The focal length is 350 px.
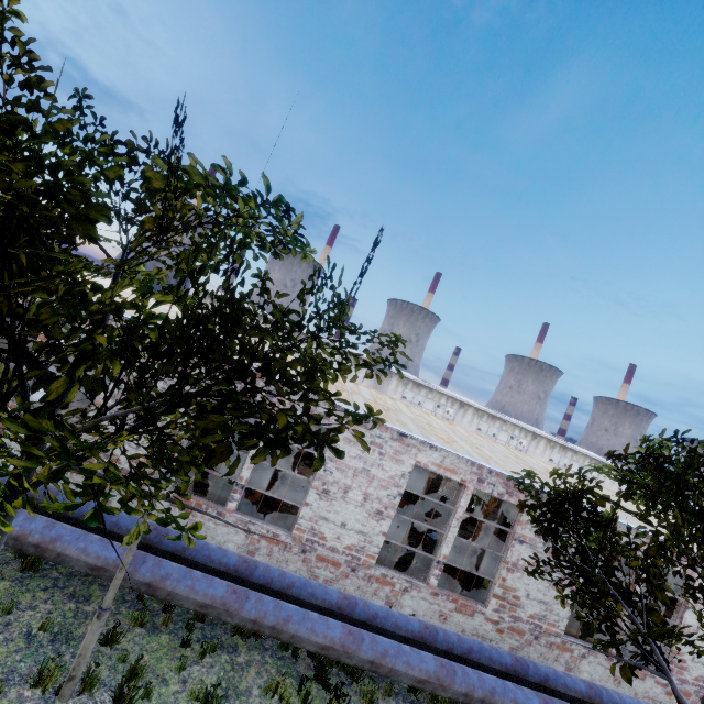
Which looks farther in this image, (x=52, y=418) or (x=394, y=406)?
(x=394, y=406)

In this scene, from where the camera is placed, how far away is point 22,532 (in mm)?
6152

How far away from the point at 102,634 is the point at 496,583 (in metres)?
9.90

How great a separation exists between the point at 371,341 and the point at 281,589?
244 inches

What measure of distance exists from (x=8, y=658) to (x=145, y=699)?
6.93 ft

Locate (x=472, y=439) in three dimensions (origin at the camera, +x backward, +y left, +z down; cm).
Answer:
(-1427, -488, 354)

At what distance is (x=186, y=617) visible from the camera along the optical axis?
7.25 meters

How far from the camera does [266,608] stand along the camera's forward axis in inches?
261

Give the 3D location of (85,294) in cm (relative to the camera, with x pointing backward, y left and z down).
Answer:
(-362, 274, -59)

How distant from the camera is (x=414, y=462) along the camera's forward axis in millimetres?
10328

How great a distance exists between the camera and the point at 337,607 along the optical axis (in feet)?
25.3

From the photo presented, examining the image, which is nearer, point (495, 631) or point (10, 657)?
point (10, 657)

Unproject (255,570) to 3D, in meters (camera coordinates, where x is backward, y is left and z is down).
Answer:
(-7.62, 2.08, 4.73)

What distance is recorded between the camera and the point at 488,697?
22.8 feet

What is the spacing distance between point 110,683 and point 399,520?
1412 centimetres

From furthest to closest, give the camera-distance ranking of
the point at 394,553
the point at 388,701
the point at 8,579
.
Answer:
the point at 394,553 > the point at 388,701 > the point at 8,579

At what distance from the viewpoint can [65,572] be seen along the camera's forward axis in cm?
711

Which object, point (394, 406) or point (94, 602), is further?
point (394, 406)

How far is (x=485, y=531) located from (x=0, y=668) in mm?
13569

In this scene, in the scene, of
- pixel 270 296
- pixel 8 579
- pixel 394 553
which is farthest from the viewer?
pixel 394 553

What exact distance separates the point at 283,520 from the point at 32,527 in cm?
781

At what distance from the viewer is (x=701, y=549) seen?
5066 millimetres

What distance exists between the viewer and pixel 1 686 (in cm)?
481
